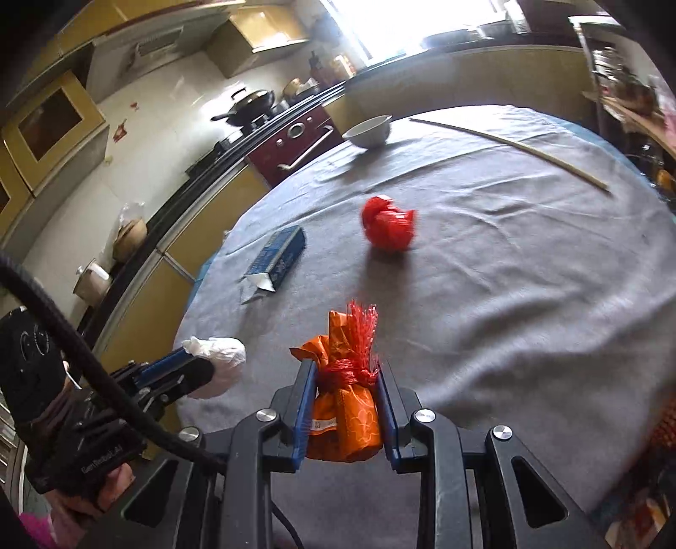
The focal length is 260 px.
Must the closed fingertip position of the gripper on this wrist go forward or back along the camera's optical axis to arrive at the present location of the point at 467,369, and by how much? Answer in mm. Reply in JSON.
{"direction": "forward", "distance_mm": 32}

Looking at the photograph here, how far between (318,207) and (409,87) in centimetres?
125.4

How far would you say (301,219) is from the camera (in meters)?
0.450

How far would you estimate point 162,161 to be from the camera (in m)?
0.929

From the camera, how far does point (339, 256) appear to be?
1.050 ft

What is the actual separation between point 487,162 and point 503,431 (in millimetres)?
362

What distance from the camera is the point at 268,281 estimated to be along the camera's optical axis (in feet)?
1.070

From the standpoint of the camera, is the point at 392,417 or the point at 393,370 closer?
the point at 392,417

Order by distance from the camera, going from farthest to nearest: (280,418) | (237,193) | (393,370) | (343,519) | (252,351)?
1. (237,193)
2. (252,351)
3. (393,370)
4. (343,519)
5. (280,418)

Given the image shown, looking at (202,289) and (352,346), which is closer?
(352,346)

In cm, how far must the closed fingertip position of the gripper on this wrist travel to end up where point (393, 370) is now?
7.7

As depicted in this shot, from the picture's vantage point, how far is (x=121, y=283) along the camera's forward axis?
1.562ft

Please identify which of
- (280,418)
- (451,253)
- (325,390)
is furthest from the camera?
(451,253)

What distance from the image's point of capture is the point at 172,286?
600 millimetres

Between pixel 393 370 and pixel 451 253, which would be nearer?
pixel 393 370

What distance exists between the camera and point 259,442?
65 millimetres

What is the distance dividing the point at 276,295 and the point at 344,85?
1503 mm

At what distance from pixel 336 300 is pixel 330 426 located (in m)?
0.186

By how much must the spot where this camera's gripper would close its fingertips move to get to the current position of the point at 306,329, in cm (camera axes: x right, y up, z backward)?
(-3.8, 0.3, -14.0)

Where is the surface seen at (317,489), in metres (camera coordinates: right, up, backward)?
(-0.019, -0.145, -0.157)

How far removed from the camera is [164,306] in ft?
1.906

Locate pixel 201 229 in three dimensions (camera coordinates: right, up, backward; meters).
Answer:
(-0.408, 0.197, -0.659)

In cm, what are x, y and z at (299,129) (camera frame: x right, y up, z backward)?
(-17.9, 71.3, -92.0)

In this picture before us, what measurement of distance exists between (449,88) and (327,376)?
1.554m

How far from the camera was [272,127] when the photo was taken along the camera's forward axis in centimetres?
82.2

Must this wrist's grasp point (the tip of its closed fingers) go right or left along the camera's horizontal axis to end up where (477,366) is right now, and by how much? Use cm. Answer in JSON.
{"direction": "right", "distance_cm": 9.2}

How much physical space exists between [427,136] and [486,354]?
1.543 ft
